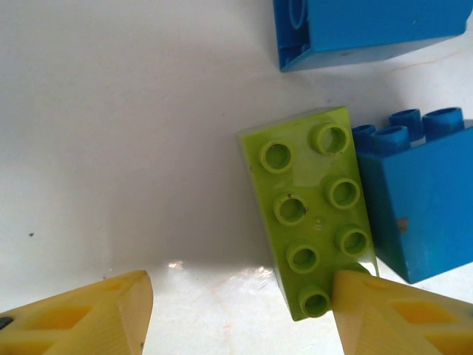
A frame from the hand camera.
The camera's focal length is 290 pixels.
<question>How far forward until the jaws are level with the green lego at (301, 159)? Reply in plain English.</question>
<answer>The along-axis distance from the fingertips to the green lego at (301, 159) works out to 8 mm.</answer>
<question>up/down in my cam frame to face the green lego at (301, 159)
Reply in plain English.</question>
<answer>To be aimed dead at the green lego at (301, 159), I should move in my camera view up.</answer>
<question>In the wrist cam, what up/down offset separates the end effector's pointing axis from the blue brick at (417, 186)? Reply in plain English.</question>
<answer>In the tool frame, the blue brick at (417, 186)'s up/down displacement from the approach line is 36 mm up.</answer>
<question>What depth does the camera see the blue brick at (417, 186) at? Reply in plain English.</question>
<answer>From where the picture was taken, the blue brick at (417, 186) is about 78 mm away.</answer>
